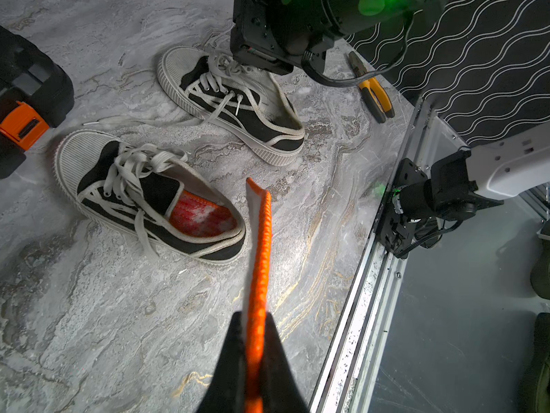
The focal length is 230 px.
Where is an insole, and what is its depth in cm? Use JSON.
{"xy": [199, 218], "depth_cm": 27.8}
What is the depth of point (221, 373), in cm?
6.4
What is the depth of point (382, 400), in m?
0.347
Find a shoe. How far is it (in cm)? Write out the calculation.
Position in the image: (135, 188)
Opposite edges: (54, 168), (245, 229)
Span in pixels = sqrt((245 - 54)^2 + (229 - 168)^2) = 201 px
Real span ≈ 21.7 cm
Distance = focal length * real span / span in pixels = 230 * 21.7 / 201 = 24.8 cm
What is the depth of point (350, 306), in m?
0.373
